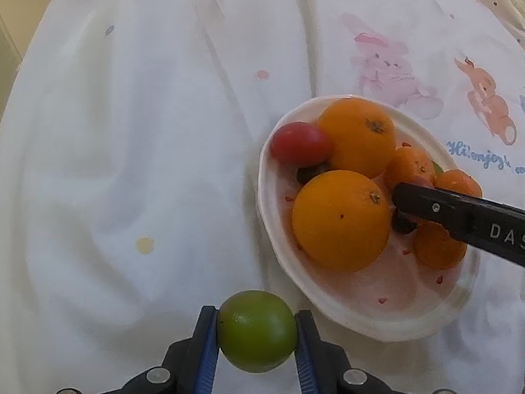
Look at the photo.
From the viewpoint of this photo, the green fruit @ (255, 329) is 0.106 m away.
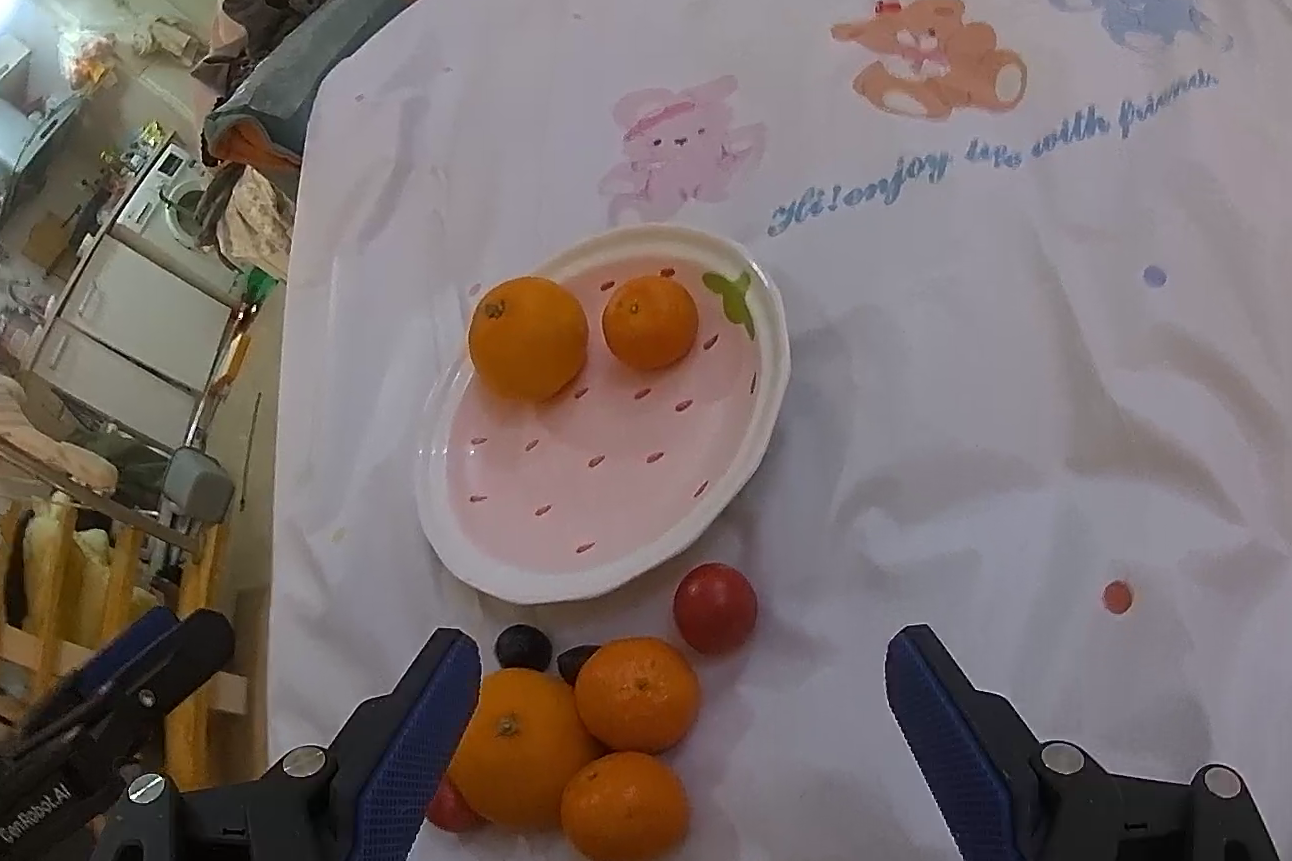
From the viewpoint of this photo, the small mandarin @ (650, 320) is 0.269 m away.
